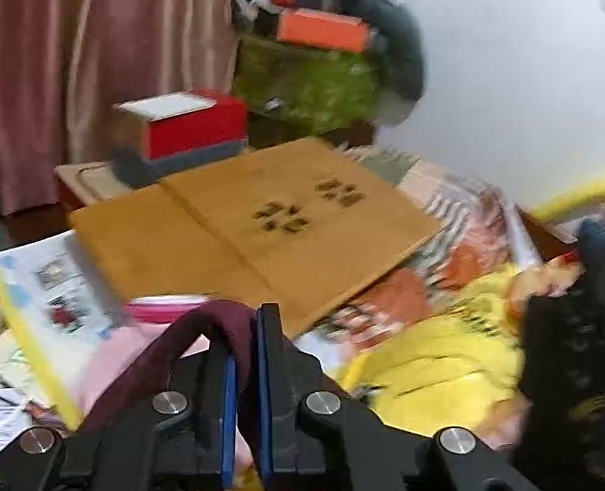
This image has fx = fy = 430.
Say which is nearer to the lens: the wooden board @ (x=247, y=227) or the maroon shirt @ (x=226, y=325). maroon shirt
Say whether pixel (x=200, y=470) is located less than 5.1 in from the camera that shot this. (Y/N) Y
Taking depth into account, what's the distance between the maroon shirt @ (x=226, y=325) and the wooden board @ (x=247, y=227)? Report lengths in inches. No need to be exact. Digits only. 19
what's the real distance pixel (x=395, y=222) to pixel (x=596, y=147)
Report lengths in inches. No need to be exact. Digits only. 41
So how far away from us is pixel (x=513, y=407) in this picture? Report lengths in inches. No need to be exact. Digits only. 14
Tell me by how much pixel (x=45, y=94) is farther from the camera than pixel (x=594, y=389). Report lengths in inches. No need to be exact. Digits only. 28
how far between pixel (x=45, y=94) and pixel (x=361, y=256)
Report lengths in inches. No need to be exact. Digits only. 39
Is pixel (x=361, y=256) farther from the camera than pixel (x=596, y=147), or is it the other way around? pixel (x=596, y=147)
